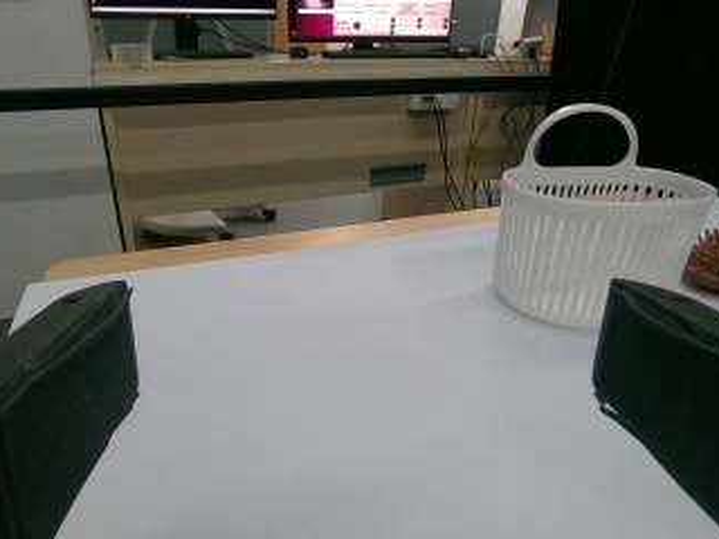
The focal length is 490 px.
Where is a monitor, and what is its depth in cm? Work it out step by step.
Position in the image: (360, 23)
Opposite edges: (288, 23), (450, 23)
Span in the image = 450 − 288 = 162 px
Real span ≈ 60.6 cm
Distance from the camera = focal length × real span / span in the image = 490 × 60.6 / 162 = 183.3 cm
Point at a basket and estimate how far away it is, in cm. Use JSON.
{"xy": [598, 223], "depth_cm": 30.1}
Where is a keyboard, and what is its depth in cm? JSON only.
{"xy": [434, 55], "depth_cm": 165.0}
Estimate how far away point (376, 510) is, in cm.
21.1
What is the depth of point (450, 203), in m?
1.772
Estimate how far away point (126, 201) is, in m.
1.421
